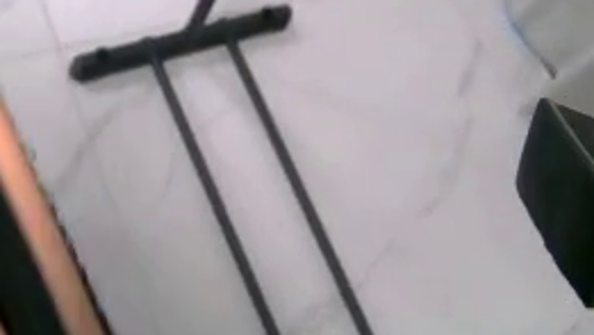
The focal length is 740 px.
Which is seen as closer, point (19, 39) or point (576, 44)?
point (19, 39)

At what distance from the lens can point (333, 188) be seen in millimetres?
1246

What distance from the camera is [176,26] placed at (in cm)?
123.8

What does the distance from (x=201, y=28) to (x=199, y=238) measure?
0.335 meters

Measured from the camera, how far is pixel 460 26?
1462 millimetres

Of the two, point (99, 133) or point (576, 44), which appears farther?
point (576, 44)

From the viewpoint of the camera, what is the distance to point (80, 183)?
3.570ft

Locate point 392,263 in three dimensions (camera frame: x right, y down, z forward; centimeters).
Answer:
(14.9, 15.4, 123.9)

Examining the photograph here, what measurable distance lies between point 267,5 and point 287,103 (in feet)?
0.628

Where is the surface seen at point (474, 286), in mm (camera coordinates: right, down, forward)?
(287, 195, 1283)

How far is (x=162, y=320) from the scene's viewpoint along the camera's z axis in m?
1.068

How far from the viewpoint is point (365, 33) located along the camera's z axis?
4.522 ft

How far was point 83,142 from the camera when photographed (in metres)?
1.111

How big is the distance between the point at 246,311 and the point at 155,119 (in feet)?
1.084

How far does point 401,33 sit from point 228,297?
1.994ft

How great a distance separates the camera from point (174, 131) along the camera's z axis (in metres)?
1.173

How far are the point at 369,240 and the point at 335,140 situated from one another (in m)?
0.177

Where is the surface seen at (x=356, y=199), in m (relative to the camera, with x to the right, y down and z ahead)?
(0.092, 0.051, 1.253)

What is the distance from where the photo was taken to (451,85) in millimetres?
1408

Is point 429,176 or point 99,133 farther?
point 429,176

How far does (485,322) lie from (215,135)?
53.7 centimetres
